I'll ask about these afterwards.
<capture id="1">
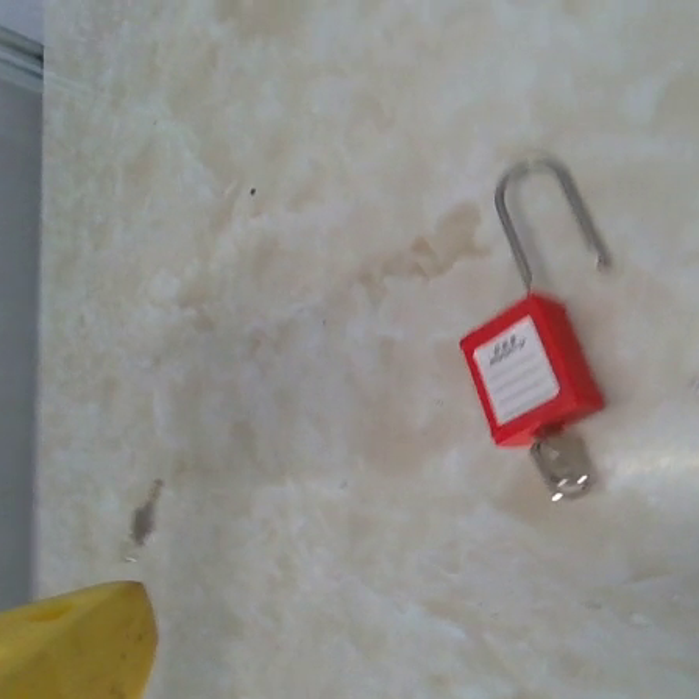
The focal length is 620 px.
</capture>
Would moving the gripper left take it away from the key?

Yes.

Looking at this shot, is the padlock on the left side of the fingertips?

No.

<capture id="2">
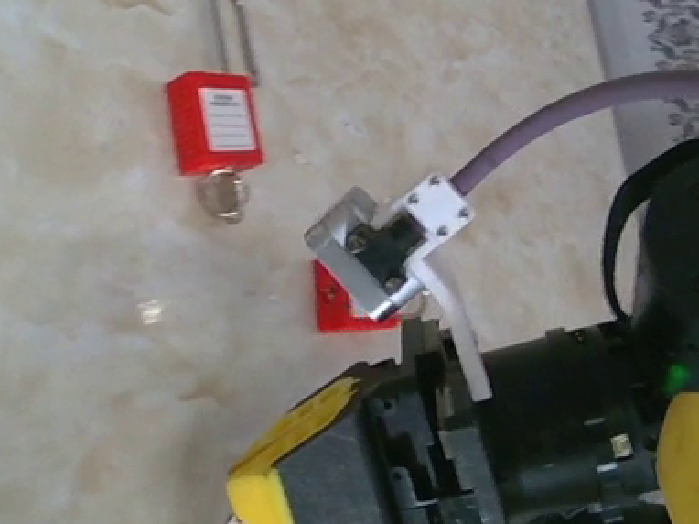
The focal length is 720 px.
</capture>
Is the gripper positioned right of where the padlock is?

Yes.

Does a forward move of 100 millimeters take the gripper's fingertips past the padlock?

No.

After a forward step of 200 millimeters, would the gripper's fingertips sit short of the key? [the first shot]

No.

